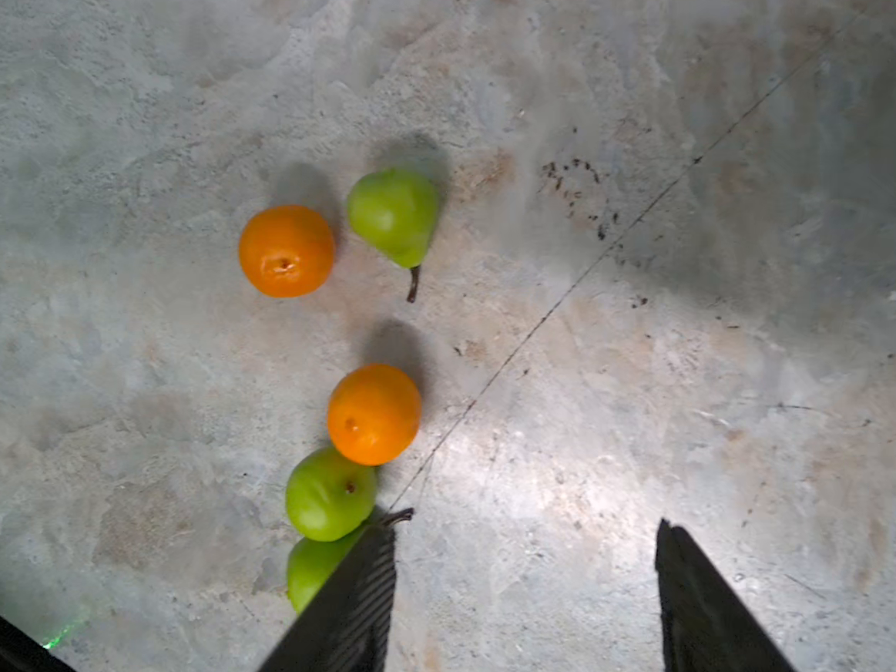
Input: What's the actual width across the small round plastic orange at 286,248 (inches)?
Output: 1.3 in
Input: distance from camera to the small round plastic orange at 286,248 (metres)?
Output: 0.179 m
